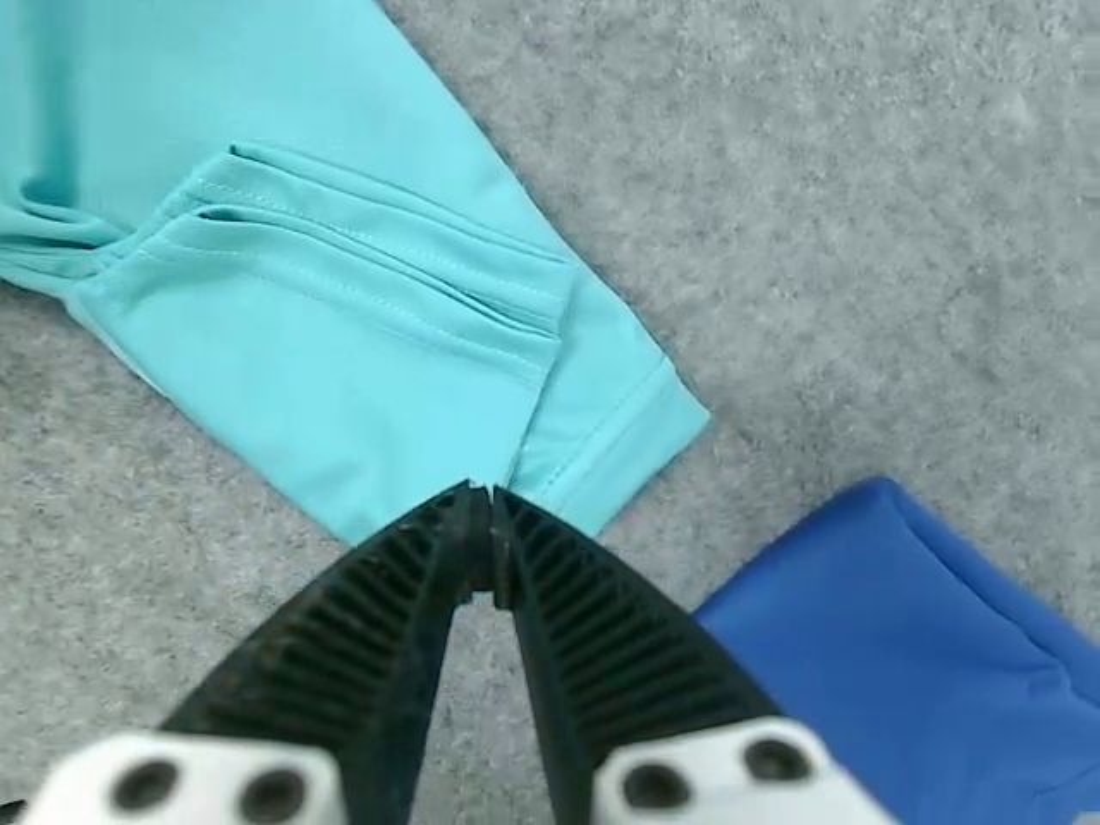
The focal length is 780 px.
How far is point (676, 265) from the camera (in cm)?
25.0
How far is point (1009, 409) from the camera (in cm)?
28.2
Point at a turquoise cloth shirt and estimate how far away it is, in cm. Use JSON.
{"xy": [250, 189], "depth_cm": 22.4}
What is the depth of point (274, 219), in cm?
22.4
